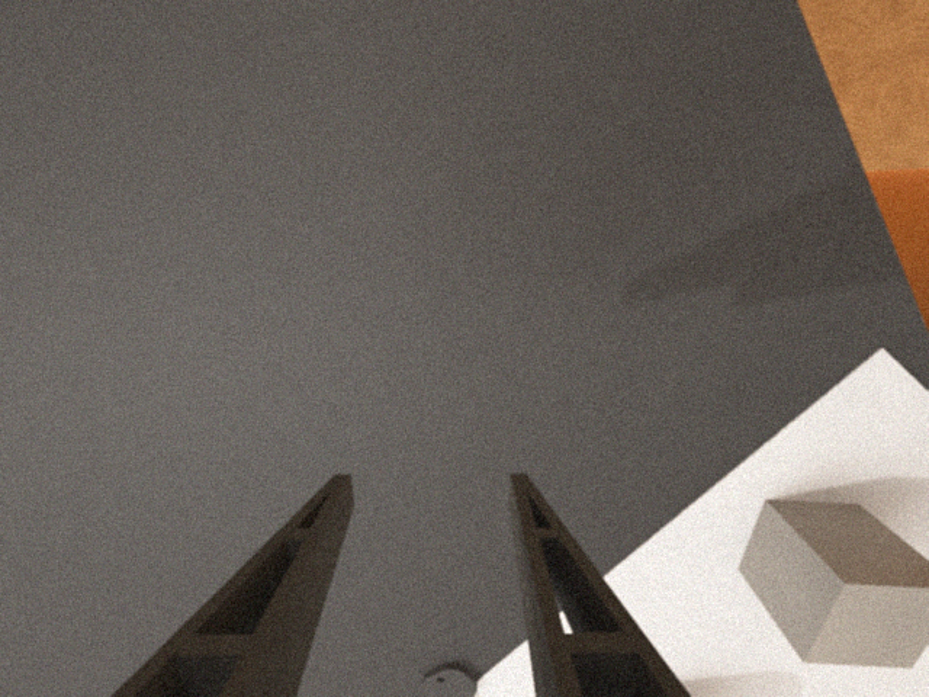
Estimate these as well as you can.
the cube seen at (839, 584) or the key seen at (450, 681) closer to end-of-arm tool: cube
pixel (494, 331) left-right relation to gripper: right
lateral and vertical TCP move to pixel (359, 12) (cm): left 2.0, then up 9.8
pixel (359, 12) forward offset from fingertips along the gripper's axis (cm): 6.2
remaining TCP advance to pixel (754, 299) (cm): 6.1
